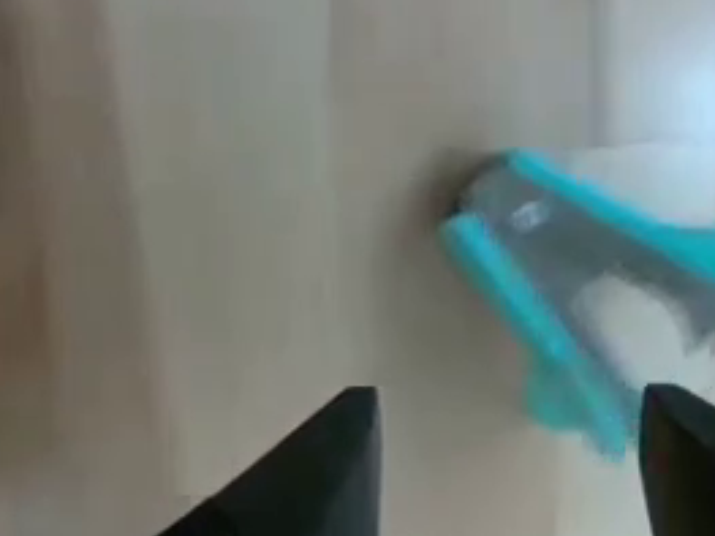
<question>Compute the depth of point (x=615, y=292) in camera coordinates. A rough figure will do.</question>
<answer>The z-distance from the camera to point (x=615, y=292) is 148mm.</answer>
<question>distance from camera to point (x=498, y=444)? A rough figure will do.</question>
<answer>The scene depth at point (x=498, y=444) is 162mm.</answer>
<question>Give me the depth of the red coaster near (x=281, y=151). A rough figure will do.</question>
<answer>I don't see a red coaster.</answer>
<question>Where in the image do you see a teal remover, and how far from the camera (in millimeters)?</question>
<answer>(x=596, y=287), 147mm</answer>
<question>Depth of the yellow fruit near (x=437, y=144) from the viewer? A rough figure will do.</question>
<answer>I'd need a view that shows the yellow fruit, and this one doesn't.</answer>
